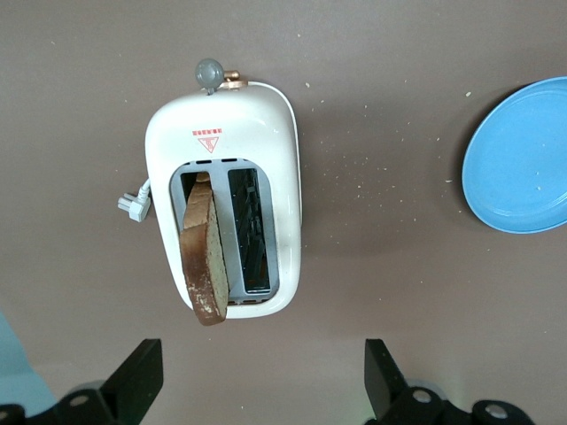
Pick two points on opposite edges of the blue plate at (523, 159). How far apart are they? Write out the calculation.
Real size ≈ 18.5 cm
Opposite edges: (514, 93), (514, 233)
Size in pixels = 233 − 93 = 140 px
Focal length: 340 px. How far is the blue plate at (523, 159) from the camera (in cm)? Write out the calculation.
Depth = focal length × real size ÷ size in pixels = 340 × 18.5 ÷ 140 = 44.9 cm
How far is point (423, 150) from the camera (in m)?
0.444
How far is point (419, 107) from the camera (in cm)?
42.3
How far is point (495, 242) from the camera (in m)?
0.496
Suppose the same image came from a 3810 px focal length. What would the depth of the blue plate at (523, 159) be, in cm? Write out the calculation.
Depth = focal length × real size ÷ size in pixels = 3810 × 18.5 ÷ 140 = 503.5 cm
